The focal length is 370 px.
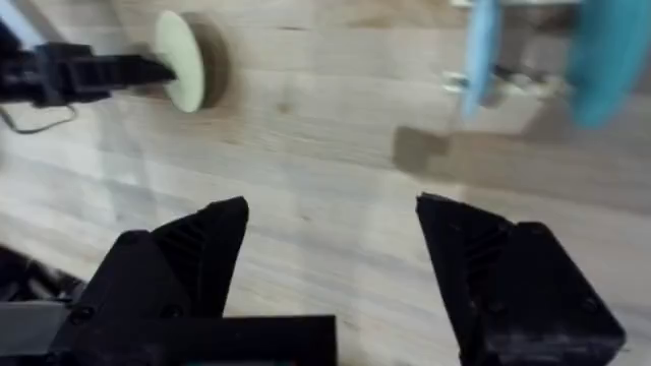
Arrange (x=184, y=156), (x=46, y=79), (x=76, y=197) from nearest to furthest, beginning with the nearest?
(x=46, y=79) < (x=184, y=156) < (x=76, y=197)

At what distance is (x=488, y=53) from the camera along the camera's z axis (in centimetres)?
21.9

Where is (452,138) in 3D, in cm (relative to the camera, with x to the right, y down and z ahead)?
(11.5, -3.7, 34.9)

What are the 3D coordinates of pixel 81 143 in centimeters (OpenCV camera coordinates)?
(-40.1, -5.5, 60.1)

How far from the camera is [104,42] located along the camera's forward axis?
51.9cm

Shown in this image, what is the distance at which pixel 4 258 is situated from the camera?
2296 millimetres

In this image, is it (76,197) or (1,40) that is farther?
(76,197)

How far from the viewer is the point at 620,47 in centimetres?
20.5

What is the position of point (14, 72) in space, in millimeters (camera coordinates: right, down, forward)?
(-354, -118, 418)

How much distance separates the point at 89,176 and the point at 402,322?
21.40 inches

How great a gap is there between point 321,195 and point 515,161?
202 millimetres

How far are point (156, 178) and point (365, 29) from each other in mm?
371

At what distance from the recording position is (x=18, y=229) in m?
0.768

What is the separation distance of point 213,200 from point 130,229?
197 mm

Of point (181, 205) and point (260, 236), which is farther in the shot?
point (181, 205)

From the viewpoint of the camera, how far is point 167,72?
17.82 inches

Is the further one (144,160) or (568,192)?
(144,160)

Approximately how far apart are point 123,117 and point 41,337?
297 millimetres

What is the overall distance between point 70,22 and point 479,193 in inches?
23.63

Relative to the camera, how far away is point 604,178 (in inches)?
11.98

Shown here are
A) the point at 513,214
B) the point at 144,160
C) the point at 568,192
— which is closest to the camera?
the point at 568,192

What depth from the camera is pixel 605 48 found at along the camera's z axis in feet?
0.734

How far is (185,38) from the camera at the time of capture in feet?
1.380
